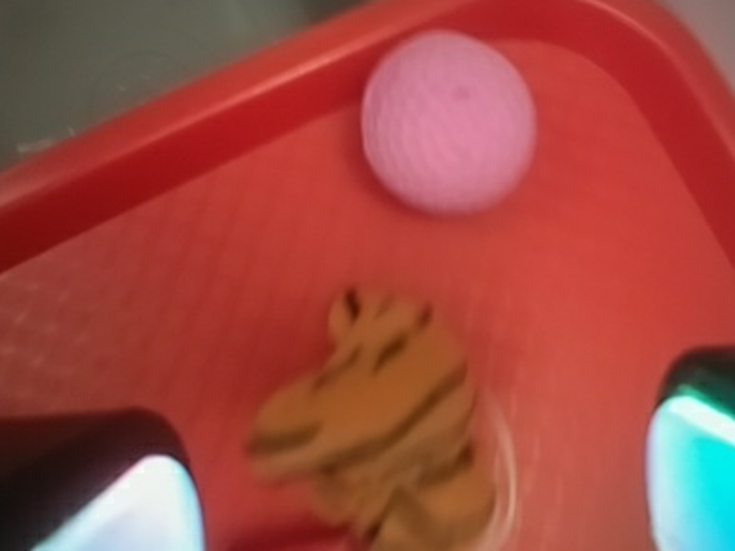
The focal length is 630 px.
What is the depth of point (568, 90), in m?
0.170
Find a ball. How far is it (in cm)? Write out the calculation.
Pixel: (449, 109)
Edge pixels: (450, 33), (450, 213)
Apparent size = 213 - 33 = 180 px
True size ~ 3.9 cm
Distance = focal length * true size / apparent size = 630 * 3.9 / 180 = 13.7 cm
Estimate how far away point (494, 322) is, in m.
0.154
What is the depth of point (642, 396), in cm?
15.4
